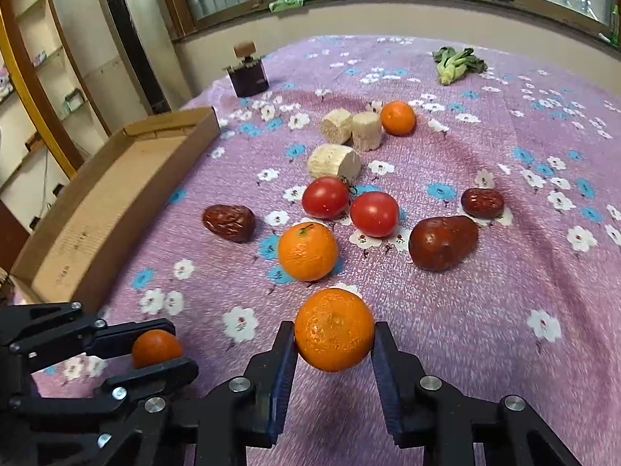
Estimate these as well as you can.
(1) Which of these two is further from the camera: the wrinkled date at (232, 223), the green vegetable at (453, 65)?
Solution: The green vegetable, it's more distant.
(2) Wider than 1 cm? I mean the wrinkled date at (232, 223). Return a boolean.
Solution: true
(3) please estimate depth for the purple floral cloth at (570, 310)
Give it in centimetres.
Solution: Around 12.7 cm.
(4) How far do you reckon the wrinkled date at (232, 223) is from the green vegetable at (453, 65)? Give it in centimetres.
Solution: I'd say 37.9 cm.
